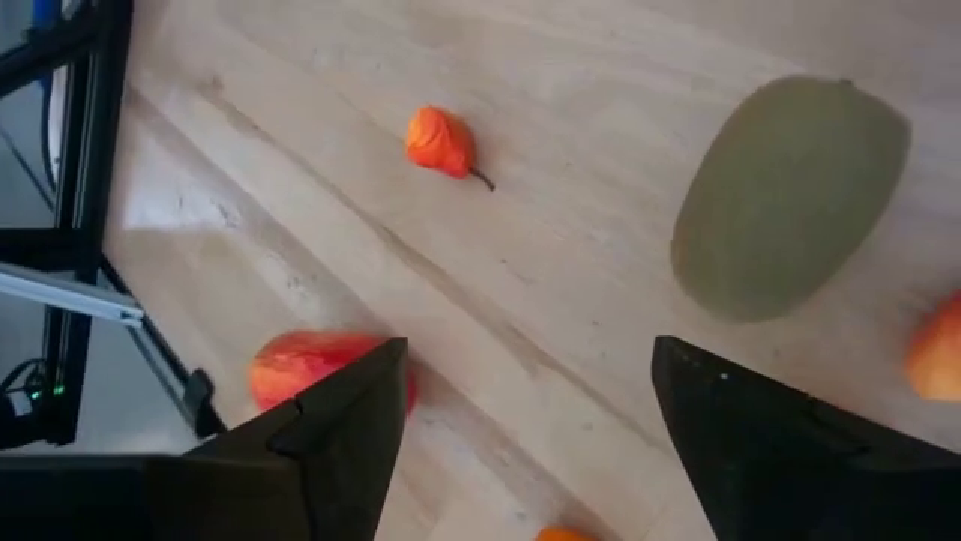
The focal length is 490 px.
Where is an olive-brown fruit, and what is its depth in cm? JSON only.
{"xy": [789, 196], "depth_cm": 13.3}
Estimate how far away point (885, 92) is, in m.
0.150
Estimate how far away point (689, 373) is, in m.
0.087
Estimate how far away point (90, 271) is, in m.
0.520
